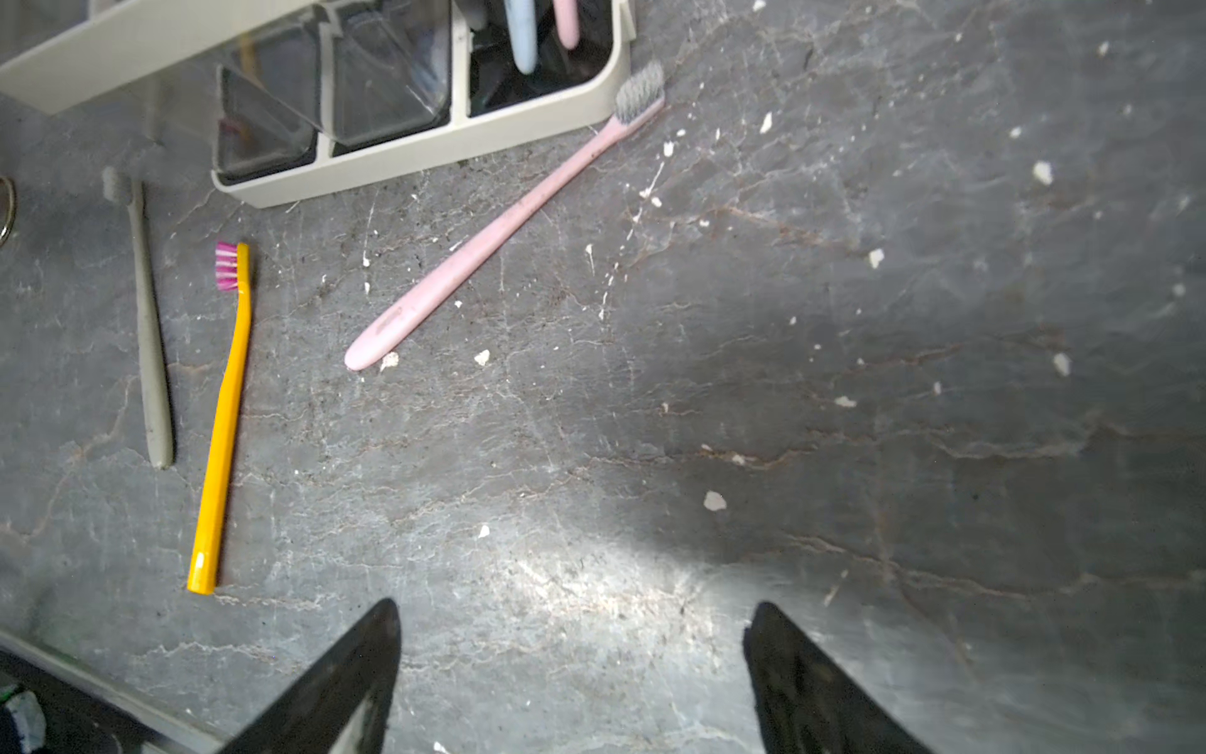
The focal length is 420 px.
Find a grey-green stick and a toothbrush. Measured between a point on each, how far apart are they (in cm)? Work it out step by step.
Grey-green stick: at (123, 192), depth ≈ 26.9 cm
Toothbrush: at (642, 92), depth ≈ 16.4 cm
Offset in the image plane ≈ 31.5 cm
Depth offset = 26.9 − 16.4 = 10.5 cm
Distance = √(offset in the image plane² + depth offset²) = √(31.5² + 10.5²) = 33.2 cm
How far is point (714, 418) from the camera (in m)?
0.160
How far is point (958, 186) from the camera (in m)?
0.142
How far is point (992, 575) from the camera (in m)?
0.132
